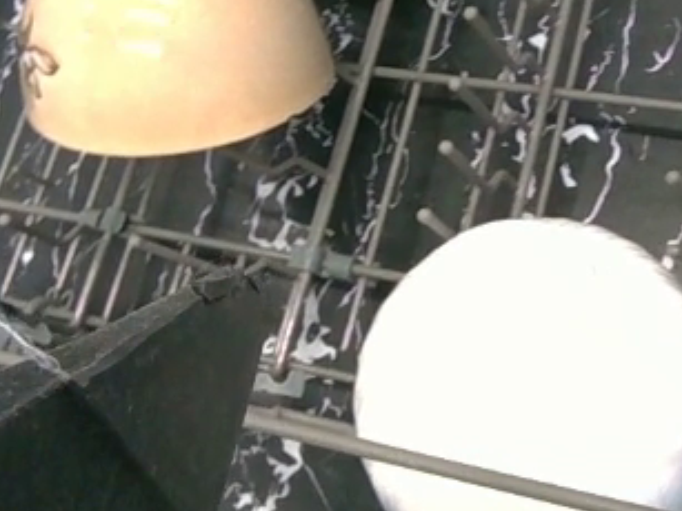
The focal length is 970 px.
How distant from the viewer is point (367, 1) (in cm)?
47.7

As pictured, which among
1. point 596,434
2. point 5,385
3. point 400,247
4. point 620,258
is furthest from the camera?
point 400,247

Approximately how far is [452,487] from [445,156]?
0.21 m

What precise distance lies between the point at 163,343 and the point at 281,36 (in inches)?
10.06

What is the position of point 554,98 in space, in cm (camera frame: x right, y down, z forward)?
(9.4, -6.9, 41.6)

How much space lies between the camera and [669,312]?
0.27m

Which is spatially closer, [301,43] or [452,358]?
[452,358]

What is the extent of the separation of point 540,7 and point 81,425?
0.37m

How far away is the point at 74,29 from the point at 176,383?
254mm

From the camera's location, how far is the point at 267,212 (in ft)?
1.56

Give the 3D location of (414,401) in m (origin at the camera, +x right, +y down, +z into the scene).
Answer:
(0.021, 0.040, 0.274)

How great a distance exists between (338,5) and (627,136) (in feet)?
0.54

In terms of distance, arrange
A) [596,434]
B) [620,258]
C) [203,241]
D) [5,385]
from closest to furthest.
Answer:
[5,385], [596,434], [620,258], [203,241]

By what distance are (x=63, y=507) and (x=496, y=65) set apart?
0.37 meters

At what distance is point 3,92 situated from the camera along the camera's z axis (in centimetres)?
55.8

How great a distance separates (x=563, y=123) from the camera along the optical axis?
41.3 cm

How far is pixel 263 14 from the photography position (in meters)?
0.36

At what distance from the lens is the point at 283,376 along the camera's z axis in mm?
452

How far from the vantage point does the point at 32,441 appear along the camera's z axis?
0.10 metres

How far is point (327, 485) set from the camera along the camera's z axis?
1.430 ft

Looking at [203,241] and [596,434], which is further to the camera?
[203,241]

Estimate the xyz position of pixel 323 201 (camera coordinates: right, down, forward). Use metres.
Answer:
(-0.006, -0.024, 0.424)

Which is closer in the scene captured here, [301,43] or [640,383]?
[640,383]
